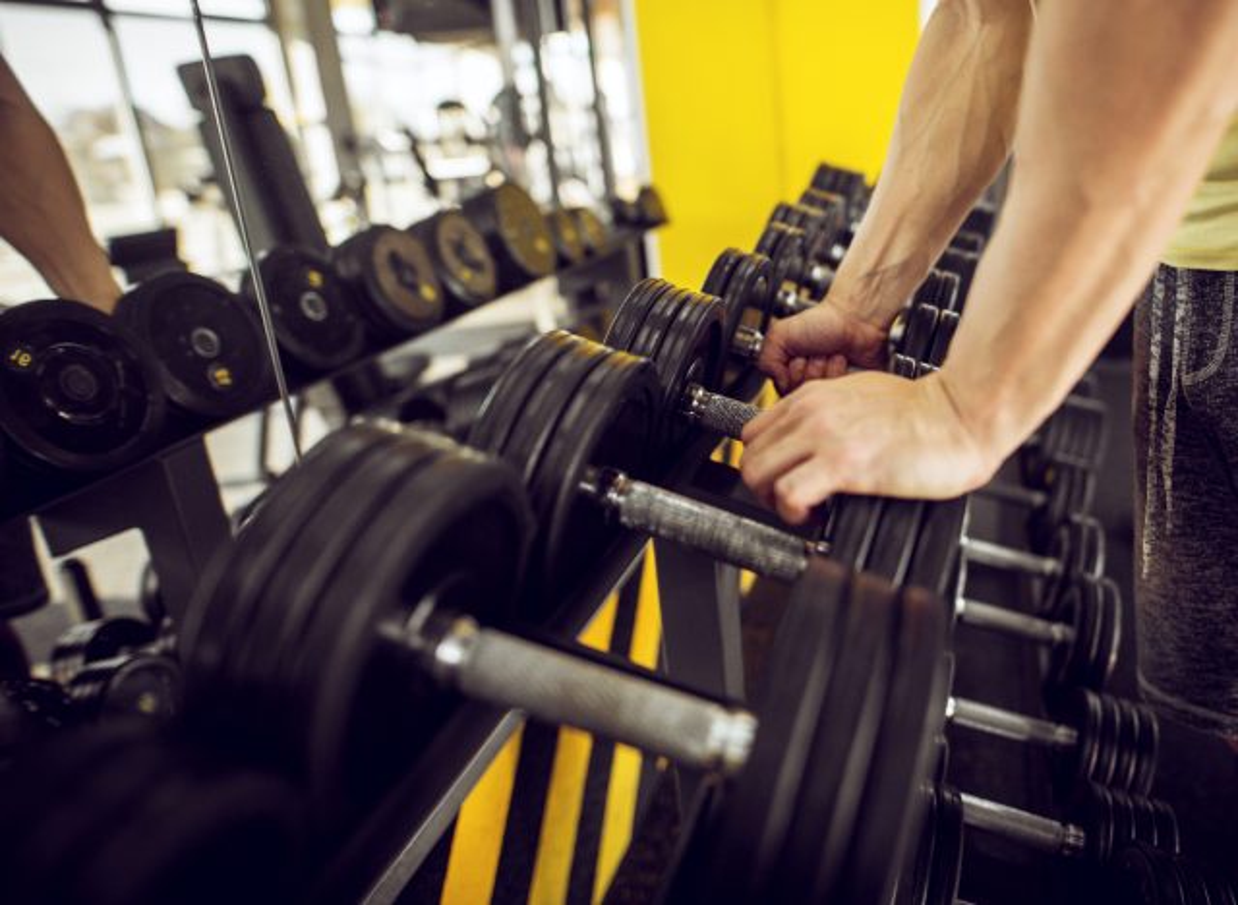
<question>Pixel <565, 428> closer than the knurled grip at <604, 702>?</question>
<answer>Nope</answer>
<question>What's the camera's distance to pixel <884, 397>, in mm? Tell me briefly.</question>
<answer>Approximately 430 millimeters.</answer>
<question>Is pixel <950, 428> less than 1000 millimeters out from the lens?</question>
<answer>Yep</answer>
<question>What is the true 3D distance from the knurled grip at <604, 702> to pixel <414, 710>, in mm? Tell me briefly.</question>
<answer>Around 81 millimeters, point to point.</answer>
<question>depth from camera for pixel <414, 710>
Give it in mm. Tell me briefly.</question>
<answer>Pixel <414, 710> sits about 394 millimeters away.</answer>
